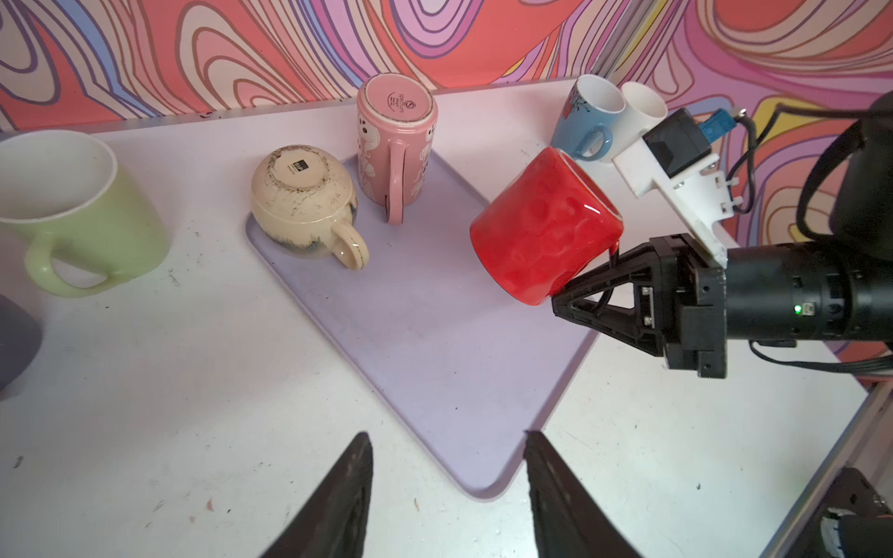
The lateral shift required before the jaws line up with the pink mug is 5.1 cm to the left.
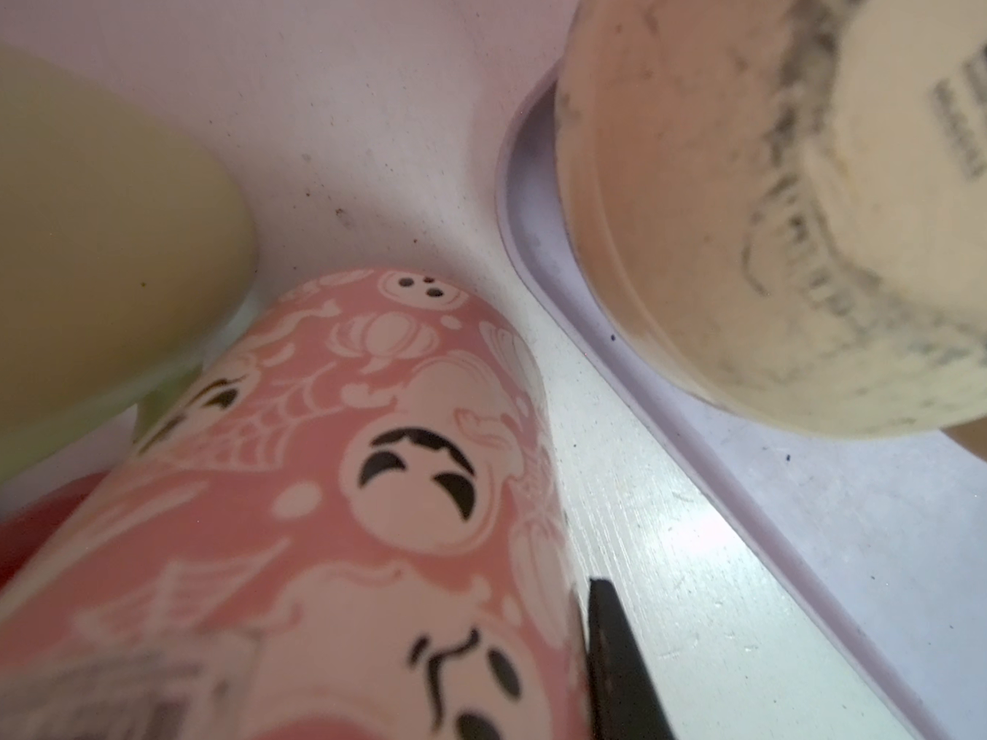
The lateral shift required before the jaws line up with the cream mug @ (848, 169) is 3.1 cm to the right.
